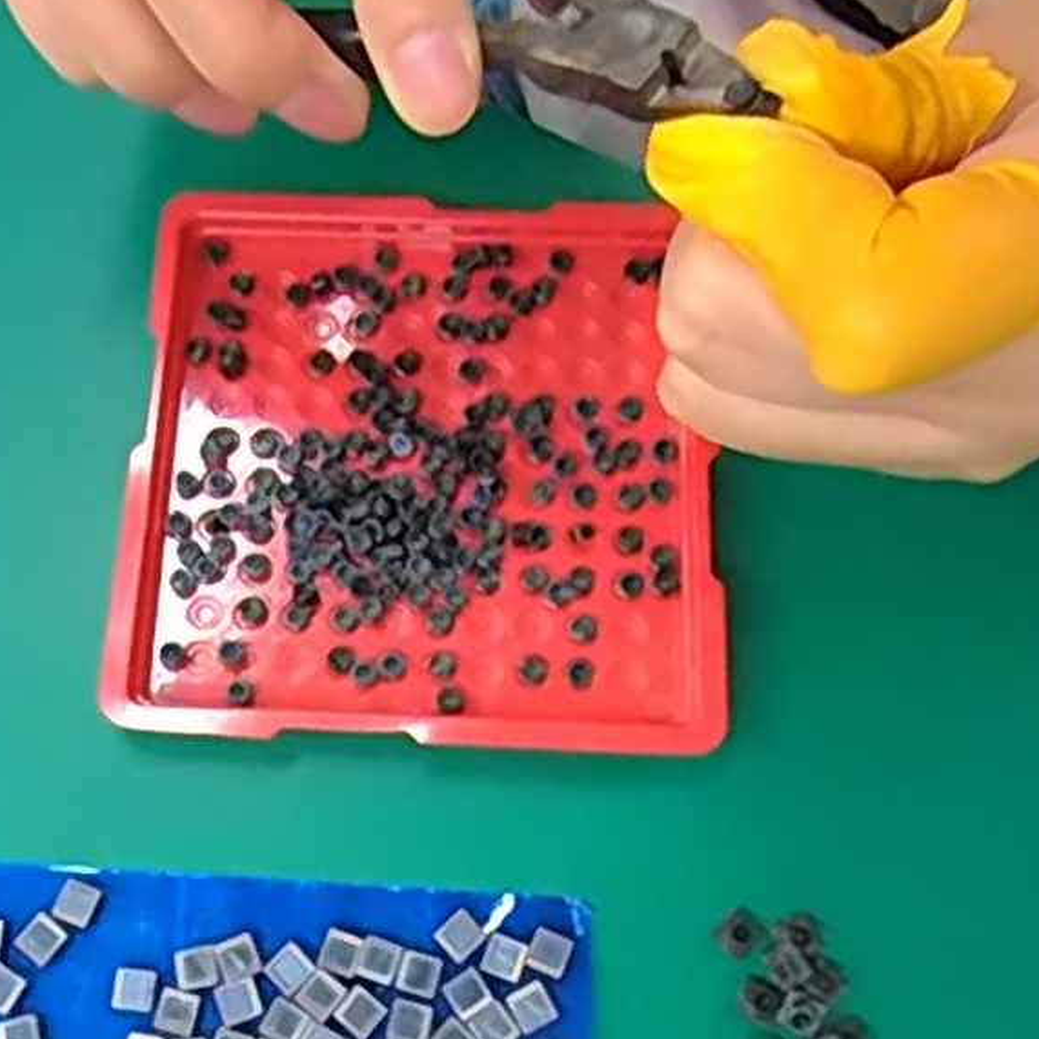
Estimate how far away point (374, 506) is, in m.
0.224
